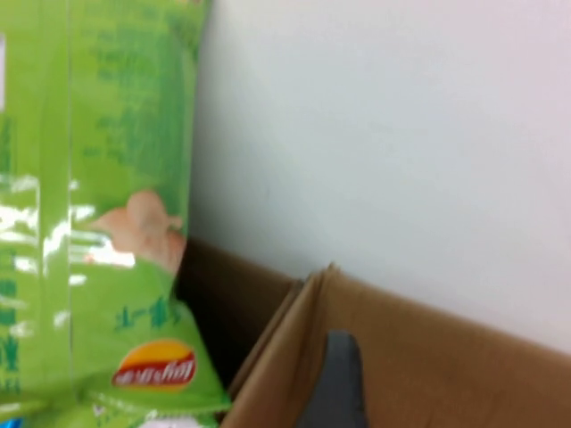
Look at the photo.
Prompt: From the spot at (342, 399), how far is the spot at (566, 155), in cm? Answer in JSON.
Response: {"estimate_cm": 19.9}

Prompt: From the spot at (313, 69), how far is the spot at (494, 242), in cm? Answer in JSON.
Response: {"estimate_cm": 14.1}

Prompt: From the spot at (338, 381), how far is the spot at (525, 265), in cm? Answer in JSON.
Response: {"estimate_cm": 21.1}

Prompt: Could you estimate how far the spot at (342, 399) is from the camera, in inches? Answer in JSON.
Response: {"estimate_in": 3.4}

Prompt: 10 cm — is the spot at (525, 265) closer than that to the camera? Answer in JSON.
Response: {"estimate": false}

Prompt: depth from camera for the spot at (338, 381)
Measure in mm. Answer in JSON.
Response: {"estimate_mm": 92}

